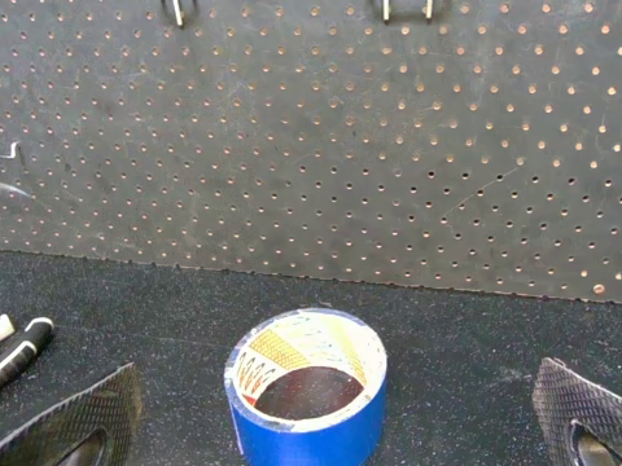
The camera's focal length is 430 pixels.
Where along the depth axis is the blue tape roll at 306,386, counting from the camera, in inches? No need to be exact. 11 in.
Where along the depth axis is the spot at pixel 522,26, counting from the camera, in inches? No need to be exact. 11 in.
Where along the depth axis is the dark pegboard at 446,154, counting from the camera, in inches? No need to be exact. 12 in.
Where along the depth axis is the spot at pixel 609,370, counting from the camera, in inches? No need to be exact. 11 in.
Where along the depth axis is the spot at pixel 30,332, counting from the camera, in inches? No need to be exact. 13 in.
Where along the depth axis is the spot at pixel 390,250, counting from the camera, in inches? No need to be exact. 14 in.
